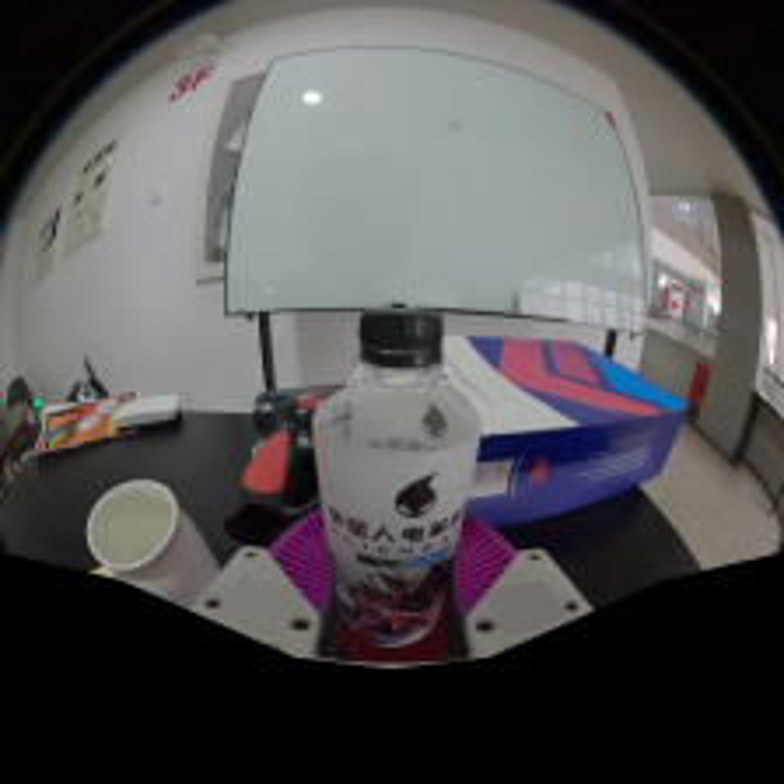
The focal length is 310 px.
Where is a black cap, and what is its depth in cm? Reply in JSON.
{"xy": [386, 337], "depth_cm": 9.1}
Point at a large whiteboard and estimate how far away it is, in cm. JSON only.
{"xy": [369, 176], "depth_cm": 57.4}
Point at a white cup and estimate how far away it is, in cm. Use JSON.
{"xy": [166, 551], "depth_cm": 11.2}
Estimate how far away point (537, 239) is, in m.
0.632
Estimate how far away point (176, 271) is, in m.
0.960
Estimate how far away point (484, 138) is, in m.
0.545
